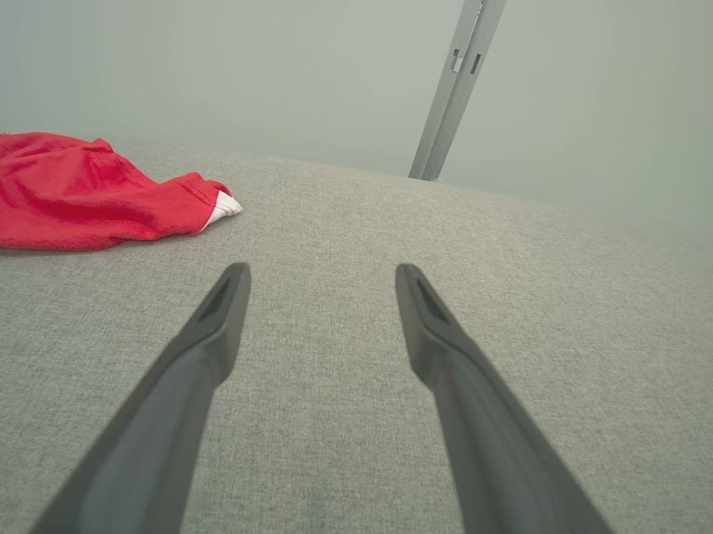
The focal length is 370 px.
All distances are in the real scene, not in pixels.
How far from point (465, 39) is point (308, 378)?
0.708 m

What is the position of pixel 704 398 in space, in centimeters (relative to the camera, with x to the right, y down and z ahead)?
(23.4, 8.9, 26.2)

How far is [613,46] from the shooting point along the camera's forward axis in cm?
70.3

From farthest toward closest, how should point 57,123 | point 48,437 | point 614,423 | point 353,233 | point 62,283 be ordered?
point 57,123, point 353,233, point 614,423, point 62,283, point 48,437

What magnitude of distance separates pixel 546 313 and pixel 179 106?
725 mm

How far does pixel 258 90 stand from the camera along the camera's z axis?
676 mm

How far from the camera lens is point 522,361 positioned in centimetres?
24.6

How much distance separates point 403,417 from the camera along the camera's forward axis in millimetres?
198

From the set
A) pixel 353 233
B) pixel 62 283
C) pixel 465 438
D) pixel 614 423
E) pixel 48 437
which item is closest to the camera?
pixel 465 438

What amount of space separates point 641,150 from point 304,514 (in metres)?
1.006

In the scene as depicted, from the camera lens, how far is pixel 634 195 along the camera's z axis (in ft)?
2.977

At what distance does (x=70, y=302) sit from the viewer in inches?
7.76

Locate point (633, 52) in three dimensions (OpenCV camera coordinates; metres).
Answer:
(0.530, -0.412, 0.714)

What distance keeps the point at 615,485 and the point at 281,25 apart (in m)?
0.738

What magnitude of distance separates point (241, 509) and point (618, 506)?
18.6 cm

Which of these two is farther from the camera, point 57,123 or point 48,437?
point 57,123

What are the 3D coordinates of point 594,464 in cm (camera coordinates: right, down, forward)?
(12.7, 10.6, 20.6)

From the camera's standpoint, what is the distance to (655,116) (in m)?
0.794

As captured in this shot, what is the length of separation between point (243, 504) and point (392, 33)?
2.395 feet

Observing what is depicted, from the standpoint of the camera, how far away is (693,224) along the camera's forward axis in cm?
96.5

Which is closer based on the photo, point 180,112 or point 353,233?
point 353,233

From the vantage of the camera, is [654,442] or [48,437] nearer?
[48,437]

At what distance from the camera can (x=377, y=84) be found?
69.5cm
